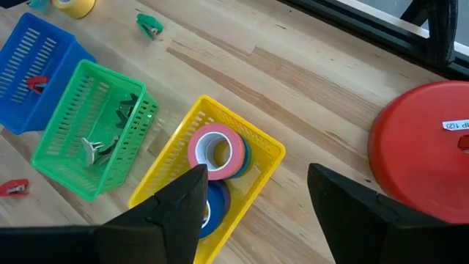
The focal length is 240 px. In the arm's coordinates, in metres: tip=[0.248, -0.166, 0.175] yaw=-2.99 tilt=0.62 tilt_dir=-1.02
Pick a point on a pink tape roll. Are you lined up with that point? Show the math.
Pink tape roll: pixel (216, 149)
Where the gripper would land, going straight down: (288, 178)
Offset right in the image ~ -0.090 m
Offset up in the image ~ 0.036 m
Image right, in the arm's axes = (cos(yaw), sin(yaw)) = (cos(-2.99), sin(-2.99)) = (-0.989, -0.151)
Image up, in the arm's axes = (-sin(yaw), cos(yaw)) = (0.151, -0.989)
Move = offset right * image right + offset up * image up = -0.090 * (-0.989, -0.151) + 0.036 * (0.151, -0.989) = (0.094, -0.022) m
Target = tip + move = (0.248, -0.166) + (0.094, -0.022) = (0.342, -0.188) m
Distance to move = sqrt(0.094**2 + (-0.022)**2) = 0.097 m
Lined up (within 0.02 m)? 0.097 >= 0.02, so no
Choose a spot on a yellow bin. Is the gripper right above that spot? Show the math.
Yellow bin: pixel (213, 184)
Where the gripper would land, going straight down: (288, 178)
Offset right in the image ~ -0.080 m
Offset up in the image ~ -0.007 m
Image right, in the arm's axes = (cos(yaw), sin(yaw)) = (cos(-2.99), sin(-2.99)) = (-0.989, -0.151)
Image up, in the arm's axes = (-sin(yaw), cos(yaw)) = (0.151, -0.989)
Move = offset right * image right + offset up * image up = -0.080 * (-0.989, -0.151) + (-0.007) * (0.151, -0.989) = (0.078, 0.019) m
Target = tip + move = (0.248, -0.166) + (0.078, 0.019) = (0.326, -0.147) m
Distance to move = sqrt(0.078**2 + 0.019**2) = 0.080 m
Lined up (within 0.02 m)? 0.080 >= 0.02, so no
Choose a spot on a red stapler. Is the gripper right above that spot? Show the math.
Red stapler: pixel (36, 84)
Where the gripper would land, going straight down: (288, 178)
Offset right in the image ~ -0.384 m
Offset up in the image ~ 0.146 m
Image right, in the arm's axes = (cos(yaw), sin(yaw)) = (cos(-2.99), sin(-2.99)) = (-0.989, -0.151)
Image up, in the arm's axes = (-sin(yaw), cos(yaw)) = (0.151, -0.989)
Move = offset right * image right + offset up * image up = -0.384 * (-0.989, -0.151) + 0.146 * (0.151, -0.989) = (0.402, -0.086) m
Target = tip + move = (0.248, -0.166) + (0.402, -0.086) = (0.650, -0.252) m
Distance to move = sqrt(0.402**2 + (-0.086)**2) = 0.411 m
Lined up (within 0.02 m)? 0.411 >= 0.02, so no
